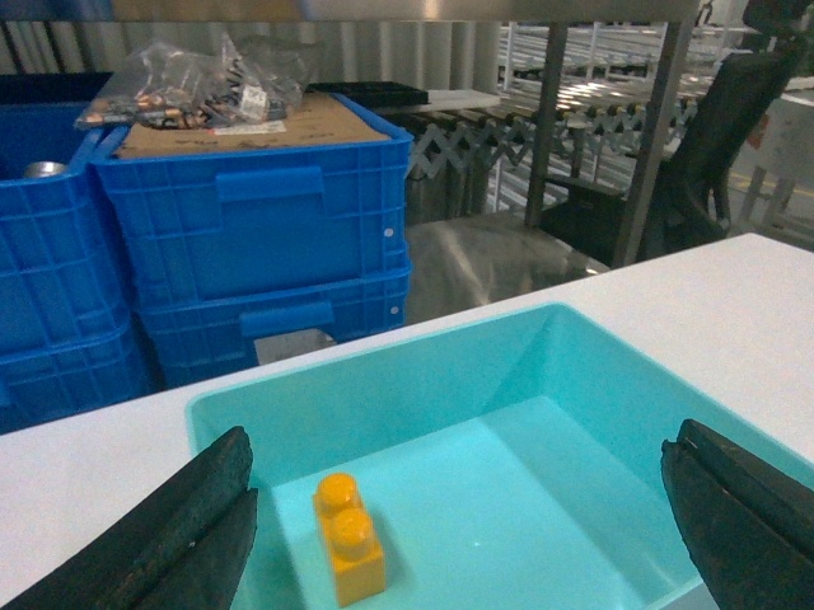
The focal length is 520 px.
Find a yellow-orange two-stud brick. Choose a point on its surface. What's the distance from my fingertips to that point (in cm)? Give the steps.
Where the fingertips would meet: at (464, 432), depth ~ 10.0 cm
Yellow-orange two-stud brick: at (350, 553), depth ~ 30.0 cm
Forward = object depth - fingertip depth = 30.0 - 10.0 = 20.0 cm
Right of the fingertips ~ -4.9 cm
Down from the fingertips ~ 11.7 cm
Distance = sqrt(forward**2 + right**2 + down**2) = sqrt(20.0**2 + (-4.9)**2 + 11.7**2) = 23.7 cm
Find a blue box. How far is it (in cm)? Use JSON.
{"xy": [420, 369], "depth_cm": 41.8}
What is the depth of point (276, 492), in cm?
39.2
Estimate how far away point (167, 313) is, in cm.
55.2
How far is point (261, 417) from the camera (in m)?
0.367
